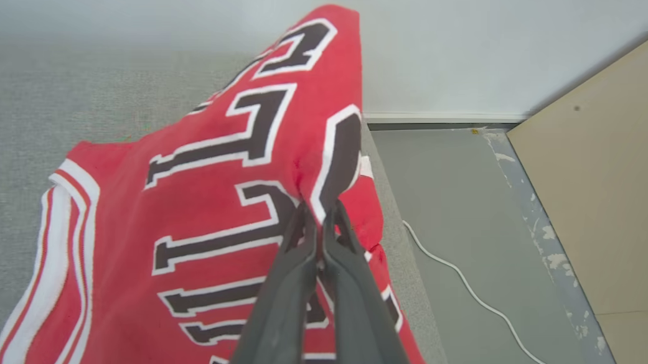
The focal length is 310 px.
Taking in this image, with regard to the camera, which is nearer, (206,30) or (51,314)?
(51,314)

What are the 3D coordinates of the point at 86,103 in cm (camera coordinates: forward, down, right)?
(24.8, -6.3, -19.0)

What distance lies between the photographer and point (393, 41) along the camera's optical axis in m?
0.513

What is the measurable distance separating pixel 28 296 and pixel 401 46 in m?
0.553

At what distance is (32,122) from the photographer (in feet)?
0.735

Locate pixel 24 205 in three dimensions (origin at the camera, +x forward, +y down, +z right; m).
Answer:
(0.195, 0.015, -0.194)

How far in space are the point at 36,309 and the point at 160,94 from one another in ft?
0.615

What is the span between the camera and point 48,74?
0.819ft

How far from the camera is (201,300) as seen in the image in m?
0.115

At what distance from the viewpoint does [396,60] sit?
555 mm

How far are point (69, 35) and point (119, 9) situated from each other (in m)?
0.073

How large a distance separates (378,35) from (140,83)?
1.176ft

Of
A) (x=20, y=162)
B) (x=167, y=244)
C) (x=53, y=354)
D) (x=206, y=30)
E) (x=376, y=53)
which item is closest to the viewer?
(x=167, y=244)

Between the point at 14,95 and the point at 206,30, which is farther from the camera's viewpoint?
the point at 206,30

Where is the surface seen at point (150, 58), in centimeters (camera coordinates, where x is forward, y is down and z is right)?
(29.8, -11.7, -16.4)

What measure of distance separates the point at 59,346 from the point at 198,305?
0.371 feet

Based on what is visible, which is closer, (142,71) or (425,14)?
(142,71)

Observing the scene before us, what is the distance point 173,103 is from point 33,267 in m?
0.162

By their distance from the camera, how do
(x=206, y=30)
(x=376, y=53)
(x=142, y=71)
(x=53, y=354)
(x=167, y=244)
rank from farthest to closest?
(x=376, y=53) → (x=206, y=30) → (x=142, y=71) → (x=53, y=354) → (x=167, y=244)

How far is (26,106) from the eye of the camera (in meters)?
0.229

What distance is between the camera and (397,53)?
1.766ft

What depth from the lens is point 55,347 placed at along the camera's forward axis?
0.158 meters

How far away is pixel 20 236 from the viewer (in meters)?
0.186
